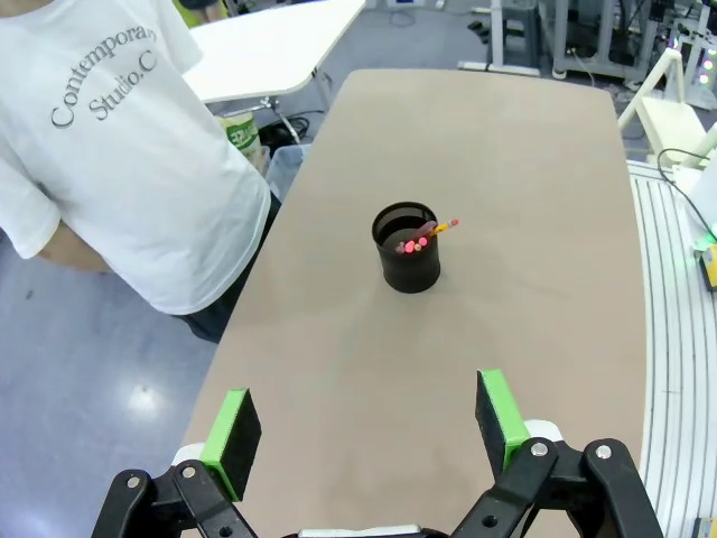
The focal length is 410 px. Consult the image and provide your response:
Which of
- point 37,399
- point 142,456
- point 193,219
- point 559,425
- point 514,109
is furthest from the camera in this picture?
point 37,399

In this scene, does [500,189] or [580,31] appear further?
[580,31]

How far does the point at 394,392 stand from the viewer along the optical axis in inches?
19.66

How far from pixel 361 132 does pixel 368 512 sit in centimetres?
65.1

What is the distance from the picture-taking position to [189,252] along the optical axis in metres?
0.684

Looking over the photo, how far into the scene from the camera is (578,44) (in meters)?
1.918

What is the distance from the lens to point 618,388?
43.4cm

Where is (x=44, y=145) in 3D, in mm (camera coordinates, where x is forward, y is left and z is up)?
(431, 450, 188)

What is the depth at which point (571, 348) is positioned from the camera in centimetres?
47.7

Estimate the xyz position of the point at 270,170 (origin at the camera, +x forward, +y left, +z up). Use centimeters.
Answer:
(195.7, 44.9, 53.1)

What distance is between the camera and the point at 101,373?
5.735 ft

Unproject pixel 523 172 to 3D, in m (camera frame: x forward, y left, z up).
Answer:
(0.635, -0.276, 0.177)

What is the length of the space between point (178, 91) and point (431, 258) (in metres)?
0.494

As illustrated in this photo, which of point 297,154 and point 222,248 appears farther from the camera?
point 297,154

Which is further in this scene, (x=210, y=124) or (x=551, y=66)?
(x=551, y=66)

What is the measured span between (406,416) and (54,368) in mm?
2289

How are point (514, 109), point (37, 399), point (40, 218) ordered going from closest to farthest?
point (40, 218) → point (514, 109) → point (37, 399)

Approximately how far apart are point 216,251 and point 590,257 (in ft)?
2.098

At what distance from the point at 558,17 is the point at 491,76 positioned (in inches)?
63.63

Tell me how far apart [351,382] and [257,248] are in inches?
16.13

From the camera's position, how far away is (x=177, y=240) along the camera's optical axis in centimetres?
65.6

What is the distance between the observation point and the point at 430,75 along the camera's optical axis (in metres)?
0.823

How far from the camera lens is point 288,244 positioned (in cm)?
65.2
